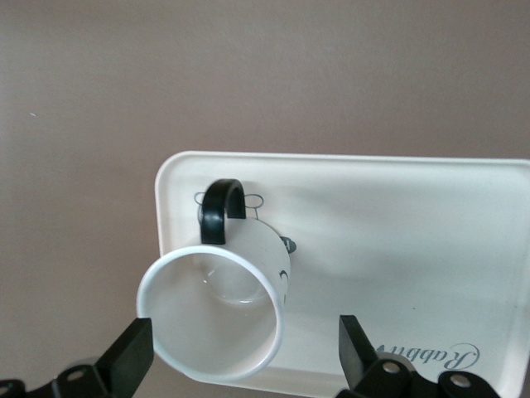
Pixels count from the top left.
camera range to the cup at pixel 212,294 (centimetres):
28.0
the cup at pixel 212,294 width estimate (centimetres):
8.2
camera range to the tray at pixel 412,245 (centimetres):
25.2
